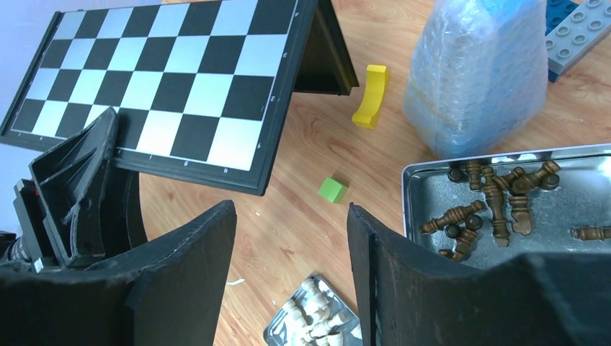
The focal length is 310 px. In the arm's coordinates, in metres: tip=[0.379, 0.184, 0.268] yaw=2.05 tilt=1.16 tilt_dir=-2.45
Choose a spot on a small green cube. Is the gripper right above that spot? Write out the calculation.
Small green cube: at (333, 190)
Where the gripper would land: (392, 230)
Gap right in the picture ≈ -0.063 m
Gap up in the picture ≈ 0.050 m
Picture right, in the arm's axes = (cos(yaw), sin(yaw)) = (cos(2.05), sin(2.05)) = (-0.461, 0.887)
Picture up, in the arm's axes = (-sin(yaw), cos(yaw)) = (-0.887, -0.461)
Move = gap right * picture right + gap up * picture up = -0.063 * (-0.461, 0.887) + 0.050 * (-0.887, -0.461) = (-0.015, -0.079) m
Target = tip + move = (0.379, 0.184) + (-0.015, -0.079) = (0.364, 0.105) m
Distance to move = sqrt((-0.015)^2 + (-0.079)^2) = 0.080 m
Lined up (within 0.02 m)? 0.080 >= 0.02, so no
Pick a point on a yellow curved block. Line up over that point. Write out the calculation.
Yellow curved block: at (365, 117)
Where the gripper would land: (392, 230)
Gap right in the picture ≈ -0.018 m
Gap up in the picture ≈ 0.137 m
Picture right, in the arm's axes = (cos(yaw), sin(yaw)) = (cos(2.05), sin(2.05)) = (-0.461, 0.887)
Picture up, in the arm's axes = (-sin(yaw), cos(yaw)) = (-0.887, -0.461)
Move = gap right * picture right + gap up * picture up = -0.018 * (-0.461, 0.887) + 0.137 * (-0.887, -0.461) = (-0.113, -0.079) m
Target = tip + move = (0.379, 0.184) + (-0.113, -0.079) = (0.266, 0.105) m
Distance to move = sqrt((-0.113)^2 + (-0.079)^2) = 0.138 m
Lined up to begin with (within 0.02 m)? 0.138 >= 0.02, so no
